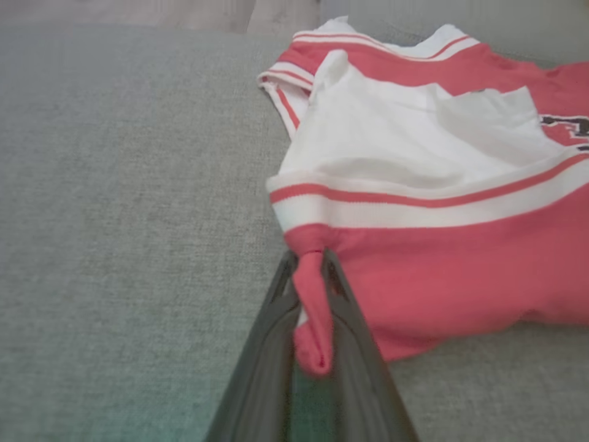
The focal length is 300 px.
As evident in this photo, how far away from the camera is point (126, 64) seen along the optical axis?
197 millimetres

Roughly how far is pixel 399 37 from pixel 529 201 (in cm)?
38.6

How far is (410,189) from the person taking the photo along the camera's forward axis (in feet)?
0.379

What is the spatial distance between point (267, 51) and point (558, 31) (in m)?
0.489

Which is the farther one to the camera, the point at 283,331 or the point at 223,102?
the point at 223,102

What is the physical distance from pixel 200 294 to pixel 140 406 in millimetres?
35

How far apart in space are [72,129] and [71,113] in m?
0.016

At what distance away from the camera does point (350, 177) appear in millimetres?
114

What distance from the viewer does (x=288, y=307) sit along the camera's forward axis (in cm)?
7.5

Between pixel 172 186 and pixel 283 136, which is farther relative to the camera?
pixel 283 136

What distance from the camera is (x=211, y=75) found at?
0.192 meters

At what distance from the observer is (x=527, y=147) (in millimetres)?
132

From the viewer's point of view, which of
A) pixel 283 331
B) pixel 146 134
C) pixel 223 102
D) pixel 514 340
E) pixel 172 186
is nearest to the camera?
pixel 283 331

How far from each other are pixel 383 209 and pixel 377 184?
0.011 metres

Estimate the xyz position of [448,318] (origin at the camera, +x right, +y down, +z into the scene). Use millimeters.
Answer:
(48, 30, 89)

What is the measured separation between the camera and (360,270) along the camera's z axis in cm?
10.0

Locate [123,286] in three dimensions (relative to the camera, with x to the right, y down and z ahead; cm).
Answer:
(-5.6, 2.2, 9.9)

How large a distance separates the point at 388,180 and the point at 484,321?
5.9 cm

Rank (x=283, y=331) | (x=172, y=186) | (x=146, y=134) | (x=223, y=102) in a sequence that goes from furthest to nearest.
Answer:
(x=223, y=102) → (x=146, y=134) → (x=172, y=186) → (x=283, y=331)

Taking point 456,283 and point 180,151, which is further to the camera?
point 180,151

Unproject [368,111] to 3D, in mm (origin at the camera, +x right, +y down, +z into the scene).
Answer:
(37, -54, 149)

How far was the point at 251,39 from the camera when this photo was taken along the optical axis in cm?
24.6

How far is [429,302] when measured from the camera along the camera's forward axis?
0.092m
